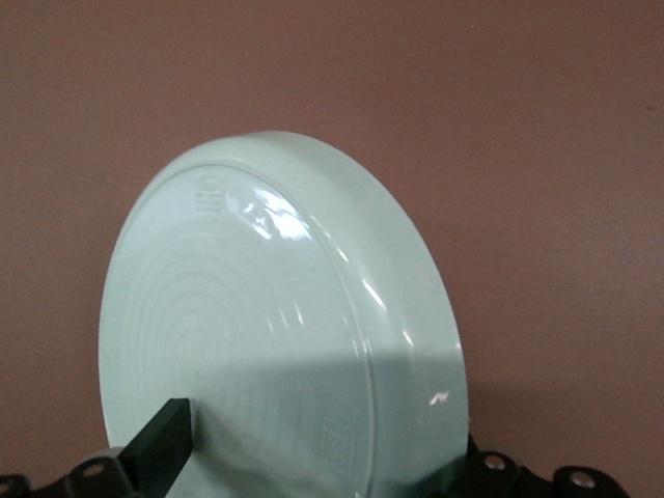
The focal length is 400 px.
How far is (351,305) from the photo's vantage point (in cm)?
10.6

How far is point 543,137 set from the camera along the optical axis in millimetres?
243

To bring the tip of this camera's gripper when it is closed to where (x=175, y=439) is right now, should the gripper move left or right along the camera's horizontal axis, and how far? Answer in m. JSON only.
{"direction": "left", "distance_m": 0.044}

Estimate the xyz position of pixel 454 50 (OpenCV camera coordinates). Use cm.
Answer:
(7.4, -12.6, 24.8)

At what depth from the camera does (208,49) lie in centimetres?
23.9

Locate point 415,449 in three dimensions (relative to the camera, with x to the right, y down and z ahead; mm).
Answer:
(20, 50, 102)

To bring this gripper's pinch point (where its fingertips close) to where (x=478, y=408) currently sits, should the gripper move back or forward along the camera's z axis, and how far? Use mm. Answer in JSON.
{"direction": "forward", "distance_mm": 54}

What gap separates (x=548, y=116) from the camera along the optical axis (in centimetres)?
24.5

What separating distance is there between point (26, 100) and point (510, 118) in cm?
28.5

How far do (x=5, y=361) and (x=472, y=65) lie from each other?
1.023ft

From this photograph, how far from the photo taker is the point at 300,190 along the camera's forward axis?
0.116 m

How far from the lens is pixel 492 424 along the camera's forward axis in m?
0.217

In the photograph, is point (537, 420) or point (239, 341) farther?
point (537, 420)

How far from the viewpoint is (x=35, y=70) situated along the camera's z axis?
232mm

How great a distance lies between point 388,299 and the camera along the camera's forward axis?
0.344ft

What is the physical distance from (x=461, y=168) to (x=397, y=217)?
136mm

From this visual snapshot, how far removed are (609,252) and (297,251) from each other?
0.688ft

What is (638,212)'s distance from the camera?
24.0cm

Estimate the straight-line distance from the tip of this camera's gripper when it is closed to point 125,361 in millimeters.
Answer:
79

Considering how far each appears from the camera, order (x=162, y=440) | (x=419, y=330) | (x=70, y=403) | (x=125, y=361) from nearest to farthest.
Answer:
(x=419, y=330)
(x=162, y=440)
(x=125, y=361)
(x=70, y=403)

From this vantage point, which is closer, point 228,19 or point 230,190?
point 230,190

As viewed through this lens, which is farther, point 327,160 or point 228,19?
point 228,19

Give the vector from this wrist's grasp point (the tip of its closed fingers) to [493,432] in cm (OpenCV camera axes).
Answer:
(9.6, 3.5, 5.2)

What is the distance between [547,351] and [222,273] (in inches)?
7.40

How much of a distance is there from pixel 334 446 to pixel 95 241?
0.181 meters

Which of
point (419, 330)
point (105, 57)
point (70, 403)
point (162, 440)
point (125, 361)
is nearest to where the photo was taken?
point (419, 330)

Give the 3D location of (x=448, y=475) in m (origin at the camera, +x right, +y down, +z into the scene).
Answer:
(0.030, 0.060, 0.107)
